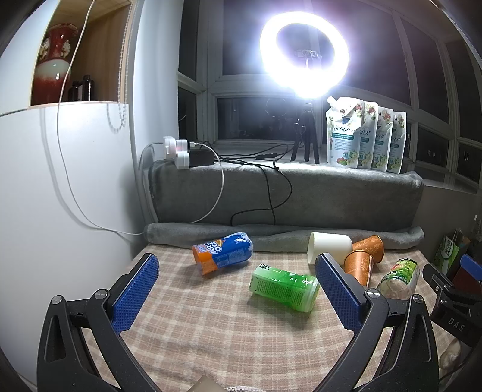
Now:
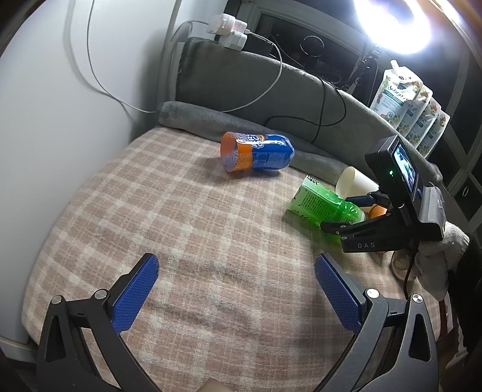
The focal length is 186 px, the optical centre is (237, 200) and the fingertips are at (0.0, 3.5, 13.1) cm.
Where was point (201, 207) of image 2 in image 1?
[182, 306]
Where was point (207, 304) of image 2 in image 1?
[185, 368]
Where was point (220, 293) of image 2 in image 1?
[193, 361]
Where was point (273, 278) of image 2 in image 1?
[235, 349]
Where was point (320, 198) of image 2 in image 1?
[270, 281]
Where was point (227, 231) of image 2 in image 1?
[201, 320]
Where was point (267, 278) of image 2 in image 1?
[231, 349]
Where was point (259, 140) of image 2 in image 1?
[217, 245]
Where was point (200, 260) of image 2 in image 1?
[180, 341]
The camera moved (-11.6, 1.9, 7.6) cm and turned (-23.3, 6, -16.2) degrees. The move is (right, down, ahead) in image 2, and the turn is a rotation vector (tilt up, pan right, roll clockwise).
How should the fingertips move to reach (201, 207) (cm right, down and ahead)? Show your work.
In image 1: (182, 306)
Lens distortion: too large to triangulate
Estimated depth ≈ 24.1 cm
Right of the camera = (x − centre x) × depth ÷ focal length = (201 − 237) × 24.1 ÷ 186 = -4.7 cm
Down from the camera = (y − centre y) × depth ÷ focal length = (207 − 200) × 24.1 ÷ 186 = 0.9 cm
From the fingertips = (right, down, depth) − fingertips = (-4.7, 0.9, 24.1) − (0.0, 3.5, 13.1) = (-4.7, -2.6, 11.0) cm
Is that point where the fingertips would close? no
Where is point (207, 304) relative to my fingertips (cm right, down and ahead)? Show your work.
In image 1: (185, 368)
Lens distortion: too large to triangulate
Estimated depth ≈ 15.7 cm
Right of the camera ≈ -2.9 cm
Down from the camera ≈ 10.0 cm
From the fingertips = (right, down, depth) − fingertips = (-2.9, 10.0, 15.7) − (0.0, 3.5, 13.1) = (-2.9, 6.5, 2.6) cm
Is that point where the fingertips would close? no
